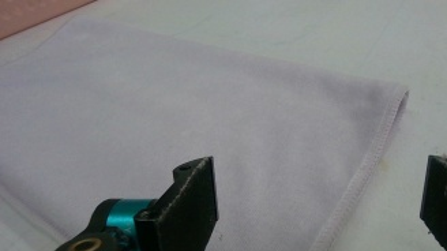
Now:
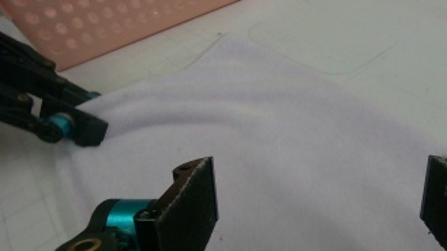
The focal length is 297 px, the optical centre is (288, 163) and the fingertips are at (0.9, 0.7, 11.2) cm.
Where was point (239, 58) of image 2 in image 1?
[90, 31]
